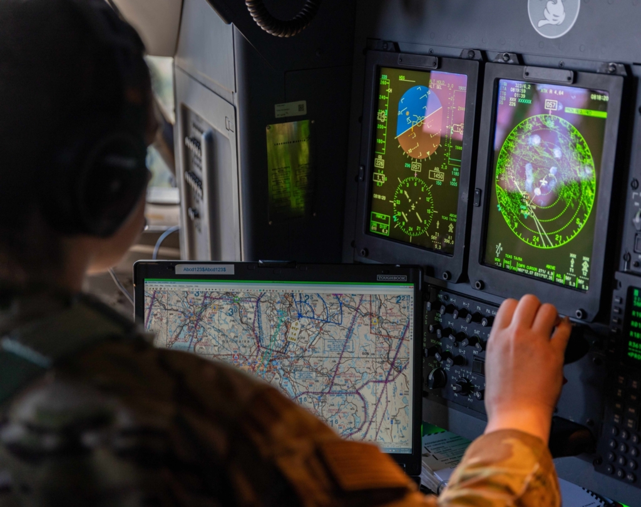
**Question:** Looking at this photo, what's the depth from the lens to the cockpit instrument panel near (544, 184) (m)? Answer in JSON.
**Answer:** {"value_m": 1.219}

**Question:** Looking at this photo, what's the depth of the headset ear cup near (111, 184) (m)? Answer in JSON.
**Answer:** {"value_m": 0.861}

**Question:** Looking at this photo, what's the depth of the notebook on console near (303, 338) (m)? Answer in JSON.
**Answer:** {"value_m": 1.296}

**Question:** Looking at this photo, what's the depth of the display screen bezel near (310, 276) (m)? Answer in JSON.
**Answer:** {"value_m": 1.298}

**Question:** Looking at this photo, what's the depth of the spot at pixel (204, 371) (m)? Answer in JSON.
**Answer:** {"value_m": 0.845}

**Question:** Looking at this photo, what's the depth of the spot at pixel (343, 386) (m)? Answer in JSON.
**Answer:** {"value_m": 1.293}

